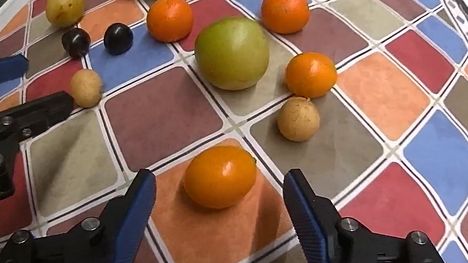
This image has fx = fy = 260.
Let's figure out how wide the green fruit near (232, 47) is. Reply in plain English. 4.6 cm, roughly.
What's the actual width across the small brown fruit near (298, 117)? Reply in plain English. Roughly 2.5 cm.
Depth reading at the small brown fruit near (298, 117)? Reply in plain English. It's roughly 13.7 cm from the lens.
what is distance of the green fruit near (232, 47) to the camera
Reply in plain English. Depth: 14.7 cm.
